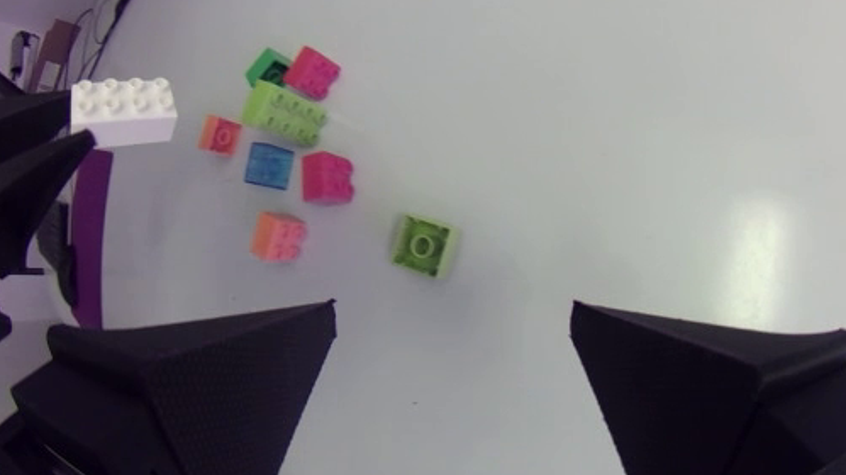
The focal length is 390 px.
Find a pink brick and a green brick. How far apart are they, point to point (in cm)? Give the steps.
Pink brick: at (328, 170), depth ≈ 23.6 cm
Green brick: at (426, 240), depth ≈ 22.8 cm
Gap in the image plane ≈ 7.7 cm
Depth gap = 23.6 − 22.8 = 0.8 cm
Total distance = √(gap in the image plane² + depth gap²) = √(7.7² + 0.8²) = 7.7 cm
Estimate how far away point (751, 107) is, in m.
0.185
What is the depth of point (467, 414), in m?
0.224
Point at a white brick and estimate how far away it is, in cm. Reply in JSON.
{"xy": [136, 97], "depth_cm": 15.2}
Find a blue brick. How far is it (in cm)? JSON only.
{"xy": [267, 158], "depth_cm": 25.9}
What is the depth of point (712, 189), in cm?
19.2
